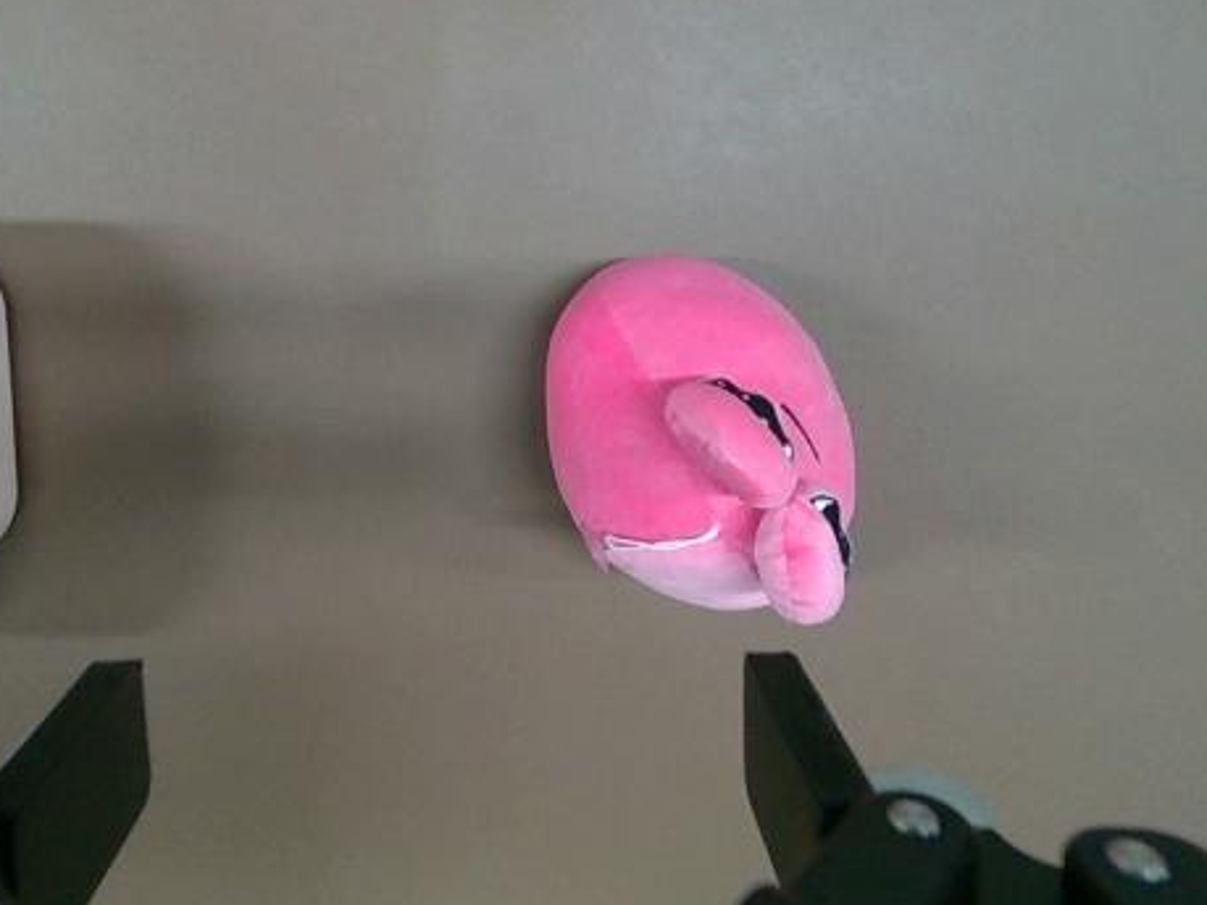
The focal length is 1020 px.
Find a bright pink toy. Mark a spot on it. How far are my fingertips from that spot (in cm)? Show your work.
Where the fingertips would meet: at (447, 675), depth: about 16.4 cm
Bright pink toy: at (698, 416), depth: about 40.6 cm
Forward = object depth - fingertip depth = 40.6 - 16.4 = 24.2 cm
Right of the fingertips: about 8.4 cm
Down from the fingertips: about -1.5 cm
Straight-line distance = sqrt(forward^2 + right^2 + down^2) = sqrt(24.2^2 + 8.4^2 + (-1.5)^2) = 25.7 cm
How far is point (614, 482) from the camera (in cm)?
47.4
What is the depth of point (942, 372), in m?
0.588
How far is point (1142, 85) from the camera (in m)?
0.561
